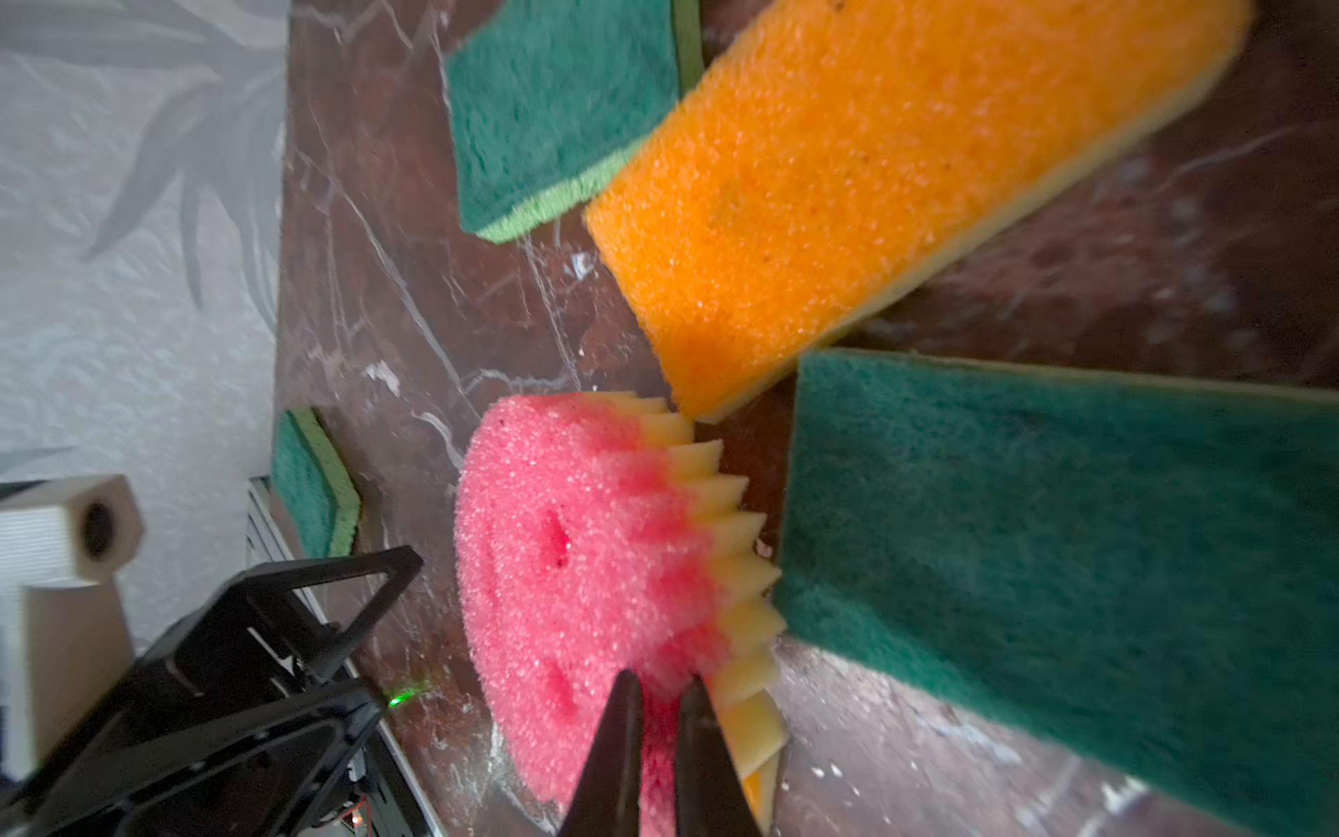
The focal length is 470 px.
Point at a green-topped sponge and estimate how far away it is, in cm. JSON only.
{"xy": [574, 74], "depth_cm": 16.6}
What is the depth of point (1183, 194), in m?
0.092
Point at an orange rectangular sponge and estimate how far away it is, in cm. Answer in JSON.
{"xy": [881, 129], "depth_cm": 9.7}
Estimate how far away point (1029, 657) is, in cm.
9.3
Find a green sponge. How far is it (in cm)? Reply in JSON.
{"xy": [1062, 545], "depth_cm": 8.9}
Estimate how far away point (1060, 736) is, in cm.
9.1
